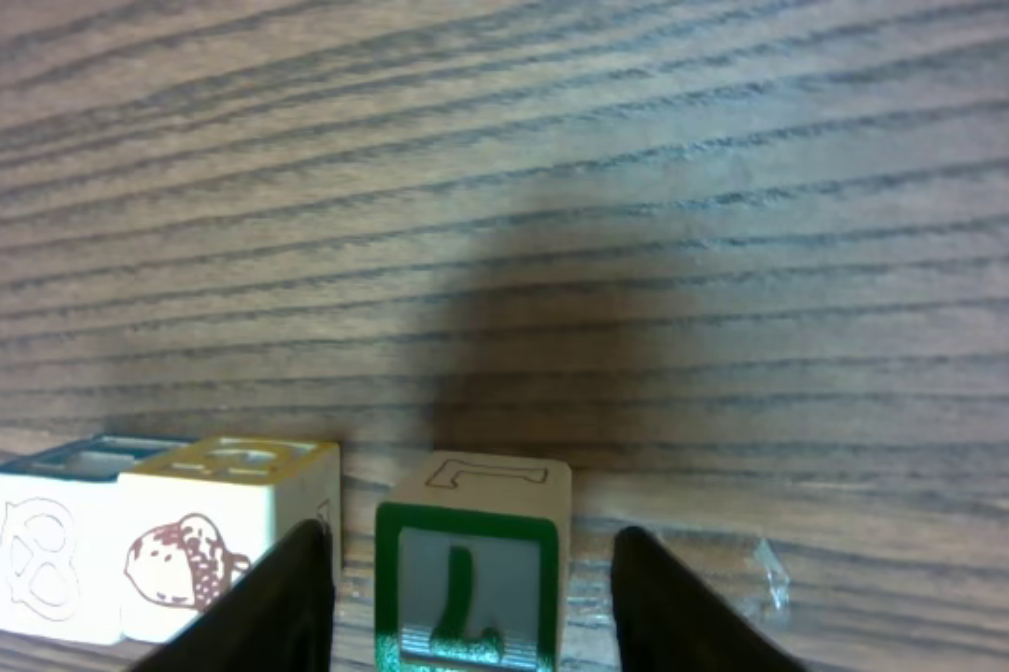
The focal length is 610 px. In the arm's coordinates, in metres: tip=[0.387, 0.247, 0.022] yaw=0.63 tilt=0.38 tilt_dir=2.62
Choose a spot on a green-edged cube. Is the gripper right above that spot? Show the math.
Green-edged cube: pixel (469, 568)
Going straight down, the gripper lands at: (486, 555)
Offset right in the image: about -0.003 m
Offset up in the image: about -0.002 m
Image right, in the arm's axes = (cos(yaw), sin(yaw)) = (cos(0.63), sin(0.63)) = (0.808, 0.589)
Image up, in the arm's axes = (-sin(yaw), cos(yaw)) = (-0.589, 0.808)
Move = offset right * image right + offset up * image up = -0.003 * (0.808, 0.589) + (-0.002) * (-0.589, 0.808) = (-0.001, -0.003) m
Goal = tip + move = (0.387, 0.247) + (-0.001, -0.003) = (0.386, 0.244) m
Length of the move = sqrt((-0.001)^2 + (-0.003)^2) = 0.003 m
Lined up (within 0.02 m)? 0.003 < 0.02, so yes
